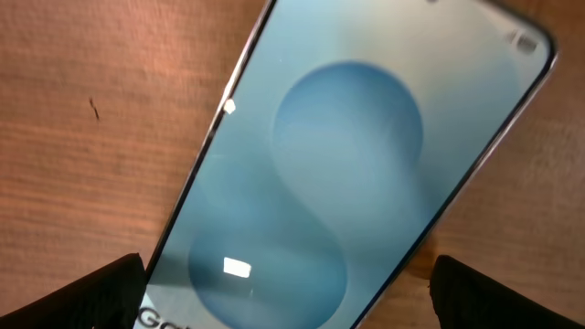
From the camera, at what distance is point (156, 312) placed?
0.11 m

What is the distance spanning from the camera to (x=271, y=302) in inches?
4.21

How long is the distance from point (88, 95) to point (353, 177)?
87mm

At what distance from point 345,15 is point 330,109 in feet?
0.09

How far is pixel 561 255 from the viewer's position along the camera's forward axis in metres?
0.10

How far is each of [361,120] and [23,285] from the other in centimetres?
14.0

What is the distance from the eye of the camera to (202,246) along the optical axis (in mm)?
103

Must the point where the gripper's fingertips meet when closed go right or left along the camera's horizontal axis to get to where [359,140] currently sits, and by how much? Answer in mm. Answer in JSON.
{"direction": "right", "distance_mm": 21}

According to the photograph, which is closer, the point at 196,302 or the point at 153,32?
the point at 153,32

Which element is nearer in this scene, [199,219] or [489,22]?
[489,22]

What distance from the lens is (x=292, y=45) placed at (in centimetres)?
8.4

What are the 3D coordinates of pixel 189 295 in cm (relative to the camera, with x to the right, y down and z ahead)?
(-3.8, 4.8, 10.9)

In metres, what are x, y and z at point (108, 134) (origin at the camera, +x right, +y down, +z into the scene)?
(-0.060, -0.010, 0.095)

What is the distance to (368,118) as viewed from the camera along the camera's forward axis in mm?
88

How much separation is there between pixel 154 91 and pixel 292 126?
0.143 ft

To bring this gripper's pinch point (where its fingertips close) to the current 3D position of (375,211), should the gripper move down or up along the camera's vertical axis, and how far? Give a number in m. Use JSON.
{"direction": "up", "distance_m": 0.019}

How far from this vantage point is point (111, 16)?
8.6cm

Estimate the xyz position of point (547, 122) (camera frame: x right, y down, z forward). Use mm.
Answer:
(74, -12, 85)

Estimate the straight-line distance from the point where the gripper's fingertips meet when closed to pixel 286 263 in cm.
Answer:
0.7

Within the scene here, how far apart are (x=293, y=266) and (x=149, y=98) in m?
0.07

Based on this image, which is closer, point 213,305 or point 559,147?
point 559,147

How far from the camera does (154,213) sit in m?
0.10

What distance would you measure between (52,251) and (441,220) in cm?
13.8

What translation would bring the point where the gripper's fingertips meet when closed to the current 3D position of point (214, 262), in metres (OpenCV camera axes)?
(-0.027, 0.001, 0.009)

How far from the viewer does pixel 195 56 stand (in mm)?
87
